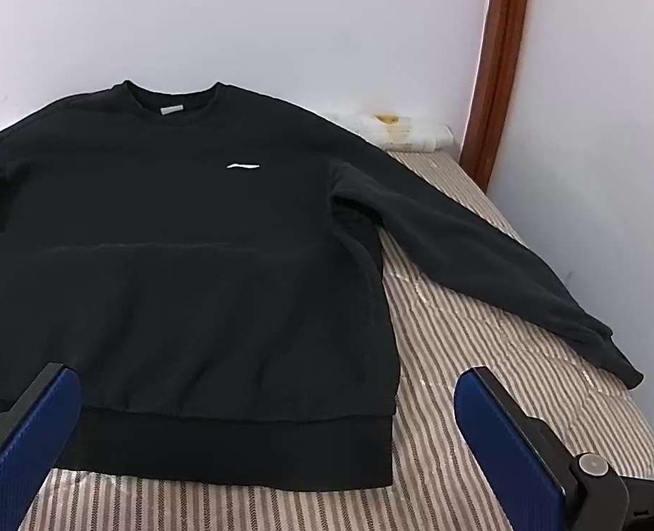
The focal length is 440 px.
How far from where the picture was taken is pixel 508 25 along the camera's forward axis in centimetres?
66.1

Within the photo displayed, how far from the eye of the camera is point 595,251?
0.577 meters

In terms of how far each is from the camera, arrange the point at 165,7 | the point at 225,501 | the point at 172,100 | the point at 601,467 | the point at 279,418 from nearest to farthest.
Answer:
the point at 601,467, the point at 225,501, the point at 279,418, the point at 165,7, the point at 172,100

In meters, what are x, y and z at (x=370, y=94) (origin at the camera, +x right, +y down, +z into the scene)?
(0.082, -0.298, 0.734)

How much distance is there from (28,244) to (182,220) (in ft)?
0.613

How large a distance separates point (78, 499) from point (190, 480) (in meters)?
0.083

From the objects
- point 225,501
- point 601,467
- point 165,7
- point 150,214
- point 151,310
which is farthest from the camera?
point 165,7

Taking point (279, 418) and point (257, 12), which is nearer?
point (279, 418)

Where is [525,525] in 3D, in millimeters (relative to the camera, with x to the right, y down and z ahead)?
(44, 55, 75)

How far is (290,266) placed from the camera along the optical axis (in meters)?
0.442

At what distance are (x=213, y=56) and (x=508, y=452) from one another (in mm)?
698

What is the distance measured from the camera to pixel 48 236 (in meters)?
0.435

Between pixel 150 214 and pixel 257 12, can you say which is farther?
pixel 257 12

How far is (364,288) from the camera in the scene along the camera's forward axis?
0.400 m

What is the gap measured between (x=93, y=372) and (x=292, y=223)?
28.1 cm

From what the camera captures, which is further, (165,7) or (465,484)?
(165,7)

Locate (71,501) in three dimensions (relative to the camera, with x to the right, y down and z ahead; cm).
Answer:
(-16.8, 16.7, 23.5)

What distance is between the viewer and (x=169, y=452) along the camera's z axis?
27.9 cm

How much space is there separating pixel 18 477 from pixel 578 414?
0.419 meters

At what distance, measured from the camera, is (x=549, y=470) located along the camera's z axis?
7.4 centimetres

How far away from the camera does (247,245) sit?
1.513 ft

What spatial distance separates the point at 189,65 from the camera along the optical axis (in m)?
0.633

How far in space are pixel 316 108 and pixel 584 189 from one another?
465 mm
